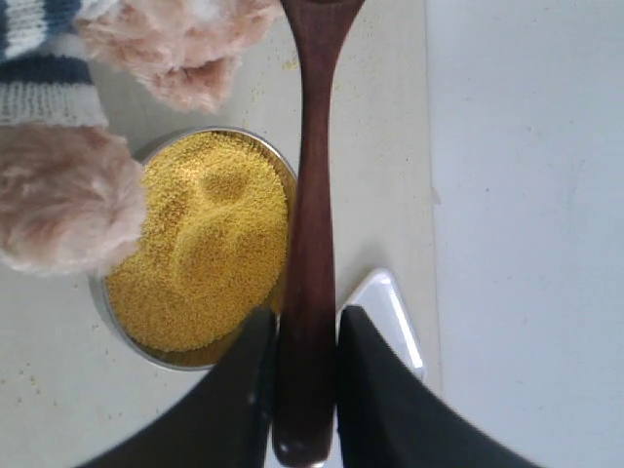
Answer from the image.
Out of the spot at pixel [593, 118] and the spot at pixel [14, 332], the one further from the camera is the spot at pixel [593, 118].
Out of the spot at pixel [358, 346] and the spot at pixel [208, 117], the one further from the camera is the spot at pixel [208, 117].
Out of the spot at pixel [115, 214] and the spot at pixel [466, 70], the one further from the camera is the spot at pixel [466, 70].
